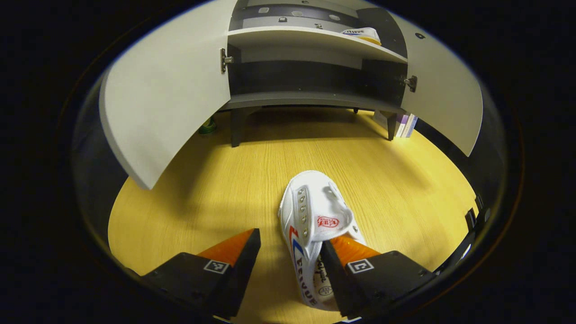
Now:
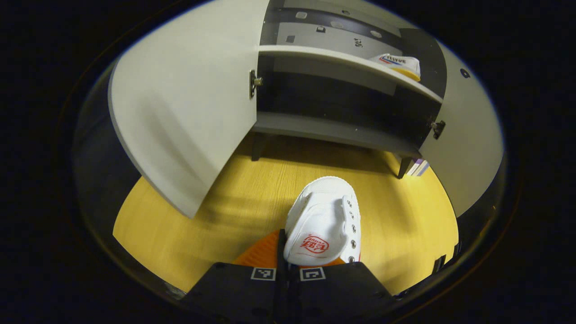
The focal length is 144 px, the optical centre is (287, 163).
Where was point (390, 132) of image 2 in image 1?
[368, 96]
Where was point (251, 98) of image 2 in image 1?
[223, 73]
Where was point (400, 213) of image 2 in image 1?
[406, 171]
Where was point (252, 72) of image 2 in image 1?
[222, 50]
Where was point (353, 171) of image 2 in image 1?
[342, 139]
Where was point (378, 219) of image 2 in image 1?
[388, 179]
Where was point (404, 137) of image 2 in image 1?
[382, 99]
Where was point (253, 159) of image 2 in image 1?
[233, 146]
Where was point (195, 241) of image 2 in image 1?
[182, 246]
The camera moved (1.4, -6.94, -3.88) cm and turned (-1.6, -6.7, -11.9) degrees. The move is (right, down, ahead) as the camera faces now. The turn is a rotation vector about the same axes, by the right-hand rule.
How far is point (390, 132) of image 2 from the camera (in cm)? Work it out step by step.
Same point in image 1: (368, 96)
Lens distortion: too large to triangulate
Depth ≈ 33.1 cm
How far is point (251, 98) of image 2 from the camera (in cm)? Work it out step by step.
Same point in image 1: (223, 73)
Lens distortion: too large to triangulate
Depth ≈ 23.3 cm
